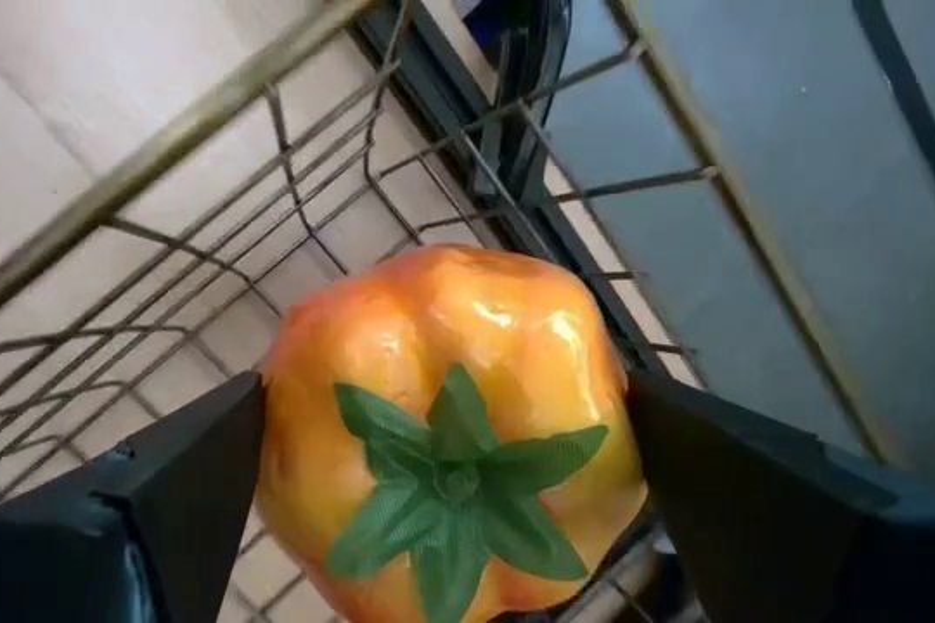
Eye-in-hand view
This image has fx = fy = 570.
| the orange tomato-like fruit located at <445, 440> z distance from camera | 10 centimeters |
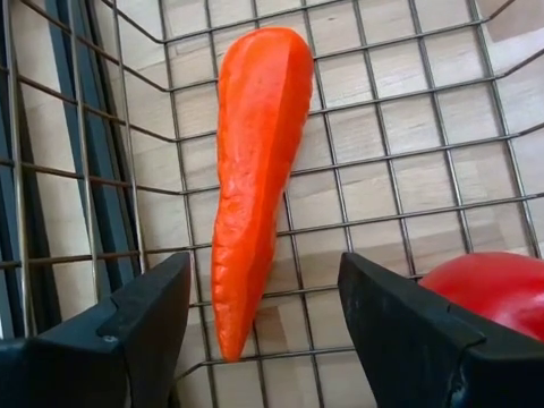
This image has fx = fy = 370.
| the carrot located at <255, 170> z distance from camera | 14 centimeters |
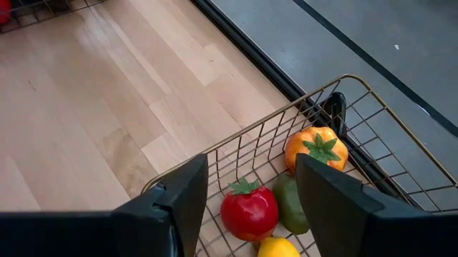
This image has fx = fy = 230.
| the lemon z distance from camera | 28 centimeters |
